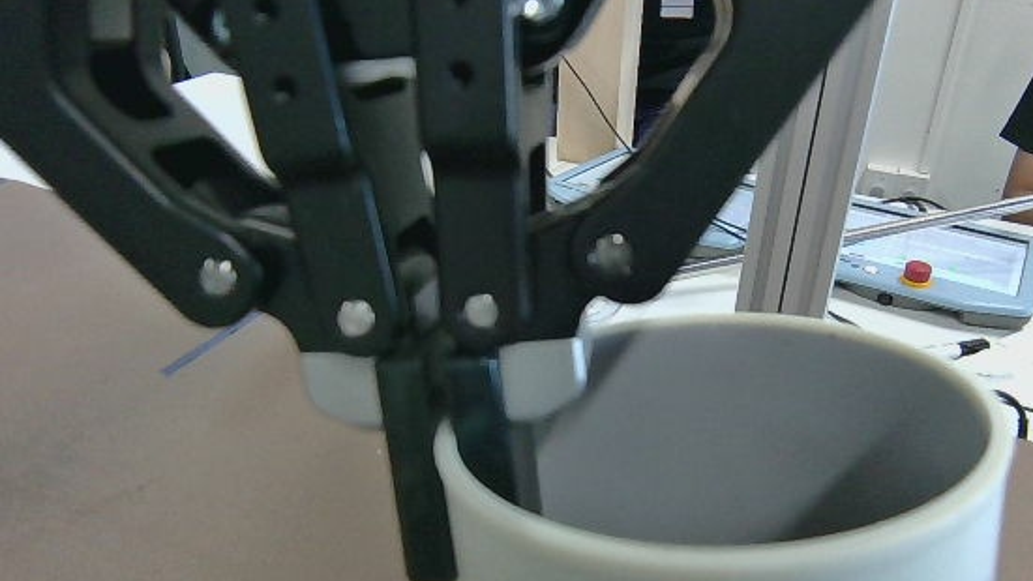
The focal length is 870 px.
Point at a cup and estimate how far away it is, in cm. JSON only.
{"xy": [752, 572], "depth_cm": 10.6}
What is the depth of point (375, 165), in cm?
13.3
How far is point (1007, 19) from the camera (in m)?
2.16
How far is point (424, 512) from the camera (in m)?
0.15
